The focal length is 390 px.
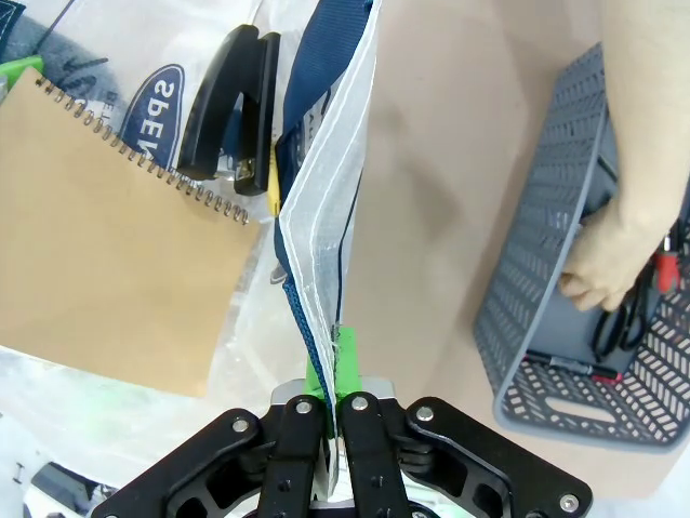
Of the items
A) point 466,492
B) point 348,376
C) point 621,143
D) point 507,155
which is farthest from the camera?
point 507,155

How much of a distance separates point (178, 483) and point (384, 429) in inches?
2.07

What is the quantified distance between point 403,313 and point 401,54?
0.240 meters

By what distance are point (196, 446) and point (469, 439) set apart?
69 mm

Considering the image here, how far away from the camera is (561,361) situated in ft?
1.152

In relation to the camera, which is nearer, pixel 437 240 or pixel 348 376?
pixel 348 376

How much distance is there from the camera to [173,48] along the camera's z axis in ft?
1.021

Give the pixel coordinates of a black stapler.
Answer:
(231, 102)

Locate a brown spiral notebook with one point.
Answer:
(108, 238)

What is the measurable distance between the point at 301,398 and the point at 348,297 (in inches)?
10.04

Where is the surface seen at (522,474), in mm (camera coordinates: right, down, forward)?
(41, 49, 73)

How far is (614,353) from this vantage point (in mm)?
350

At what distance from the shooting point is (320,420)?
10.1 centimetres

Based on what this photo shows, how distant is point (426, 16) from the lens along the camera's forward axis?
0.310 m

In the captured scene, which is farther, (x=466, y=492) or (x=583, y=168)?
(x=583, y=168)

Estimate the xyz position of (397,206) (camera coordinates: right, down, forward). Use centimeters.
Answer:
(4.7, -4.7, 34.5)

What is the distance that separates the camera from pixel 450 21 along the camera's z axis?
309 mm

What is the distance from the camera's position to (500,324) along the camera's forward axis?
0.284 metres

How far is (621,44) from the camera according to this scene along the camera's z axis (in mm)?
161
